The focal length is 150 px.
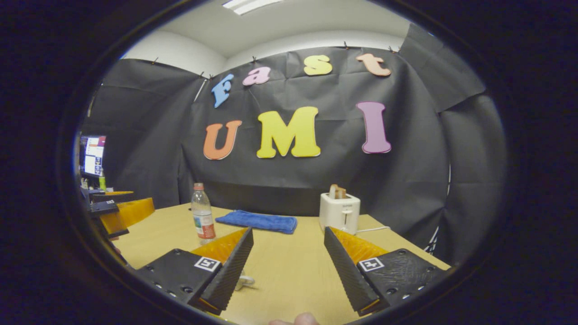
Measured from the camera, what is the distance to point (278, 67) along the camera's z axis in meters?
0.840

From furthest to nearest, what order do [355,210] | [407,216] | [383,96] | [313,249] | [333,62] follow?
[333,62] > [383,96] > [407,216] > [355,210] > [313,249]

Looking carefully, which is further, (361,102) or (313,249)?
(361,102)

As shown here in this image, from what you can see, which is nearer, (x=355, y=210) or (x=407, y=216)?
(x=355, y=210)

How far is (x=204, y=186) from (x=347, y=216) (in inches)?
36.17

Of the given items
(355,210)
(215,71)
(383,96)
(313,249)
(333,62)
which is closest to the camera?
(313,249)

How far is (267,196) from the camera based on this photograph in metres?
0.753

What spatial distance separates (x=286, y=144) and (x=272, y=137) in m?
0.103

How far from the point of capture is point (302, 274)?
0.813 ft

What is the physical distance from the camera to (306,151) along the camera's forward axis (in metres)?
0.714

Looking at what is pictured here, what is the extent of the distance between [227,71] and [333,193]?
150.5cm

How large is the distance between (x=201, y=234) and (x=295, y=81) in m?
1.021

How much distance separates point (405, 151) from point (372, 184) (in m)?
0.251

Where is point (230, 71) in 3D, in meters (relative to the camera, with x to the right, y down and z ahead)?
(-0.579, -1.033, 1.007)

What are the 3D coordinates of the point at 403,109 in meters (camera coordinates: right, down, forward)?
(0.598, -0.343, 0.527)

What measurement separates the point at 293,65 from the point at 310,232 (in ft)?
3.829

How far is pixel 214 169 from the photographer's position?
86.6 cm

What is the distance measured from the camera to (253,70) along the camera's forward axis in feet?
2.983

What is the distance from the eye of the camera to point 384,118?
0.557m

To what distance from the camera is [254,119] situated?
33.31 inches

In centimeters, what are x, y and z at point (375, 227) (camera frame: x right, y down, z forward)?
(35.7, 29.1, 47.4)

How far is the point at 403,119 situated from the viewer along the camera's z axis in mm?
525

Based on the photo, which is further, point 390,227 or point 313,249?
point 390,227
